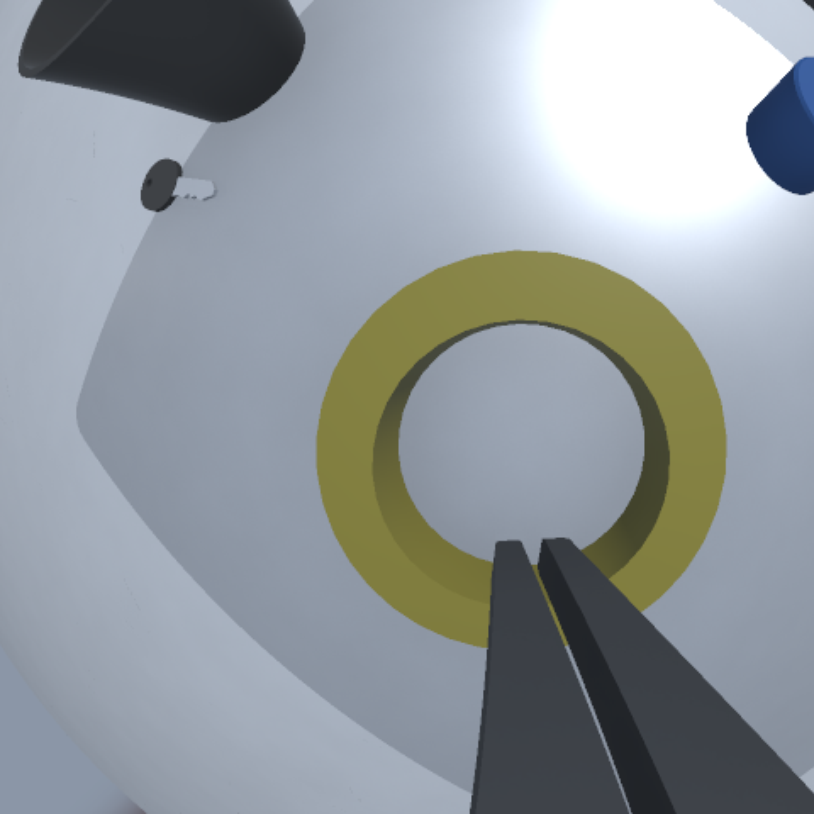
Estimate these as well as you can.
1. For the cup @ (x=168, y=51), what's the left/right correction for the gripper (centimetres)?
left 9.4 centimetres
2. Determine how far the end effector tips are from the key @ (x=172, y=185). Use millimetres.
around 181 millimetres
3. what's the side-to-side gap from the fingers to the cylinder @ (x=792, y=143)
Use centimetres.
right 7.9 centimetres
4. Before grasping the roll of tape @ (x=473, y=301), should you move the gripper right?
nope
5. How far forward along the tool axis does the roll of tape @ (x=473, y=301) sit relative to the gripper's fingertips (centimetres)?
around 2.3 centimetres
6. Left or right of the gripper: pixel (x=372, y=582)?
left
